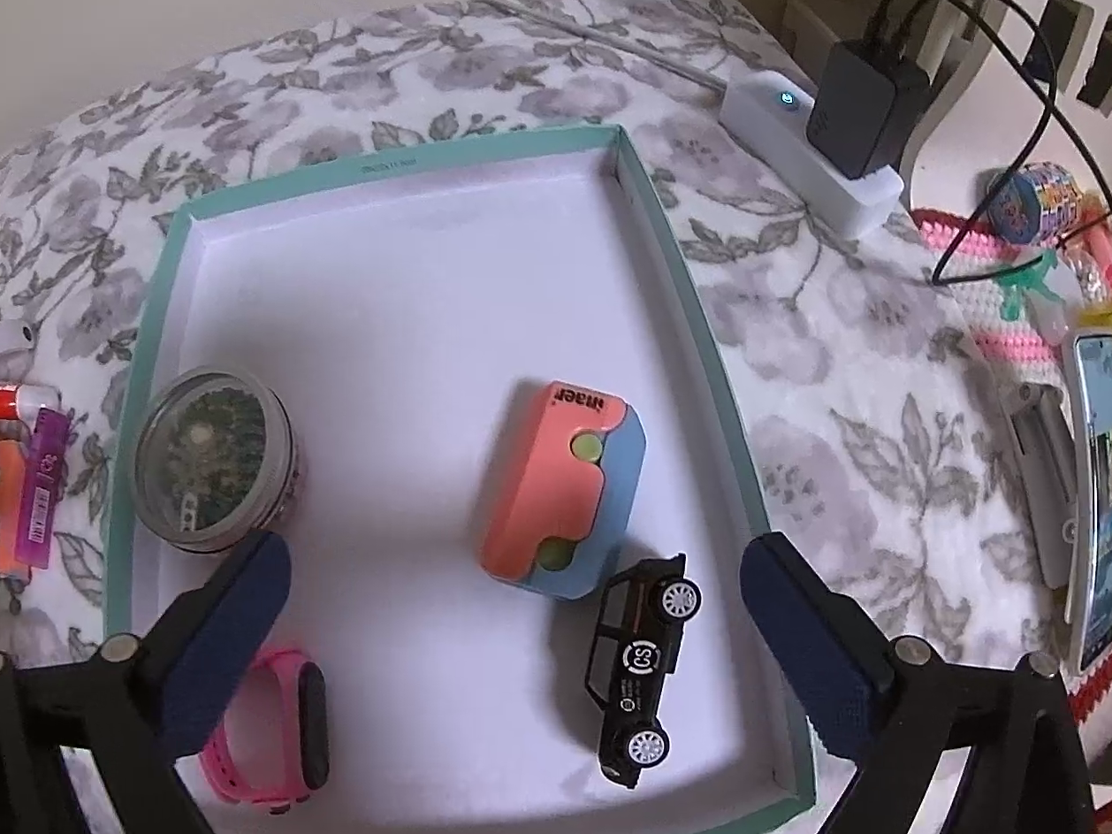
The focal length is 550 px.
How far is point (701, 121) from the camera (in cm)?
29.3
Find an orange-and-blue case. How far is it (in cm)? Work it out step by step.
Pixel: (559, 490)
Endpoints: (532, 592), (589, 388)
Apparent span = √((589 - 532)² + (592 - 388)²) = 212 px
Actual span ≈ 7.0 cm
Distance from the camera = focal length · actual span / apparent span = 550 · 7.0 / 212 = 18.2 cm
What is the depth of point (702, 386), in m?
0.198
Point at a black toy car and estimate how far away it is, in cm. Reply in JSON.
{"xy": [639, 671], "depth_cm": 13.4}
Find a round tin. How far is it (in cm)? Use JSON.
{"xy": [215, 459], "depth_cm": 17.3}
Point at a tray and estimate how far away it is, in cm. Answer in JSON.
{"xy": [666, 273], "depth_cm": 22.0}
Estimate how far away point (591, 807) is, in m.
0.137
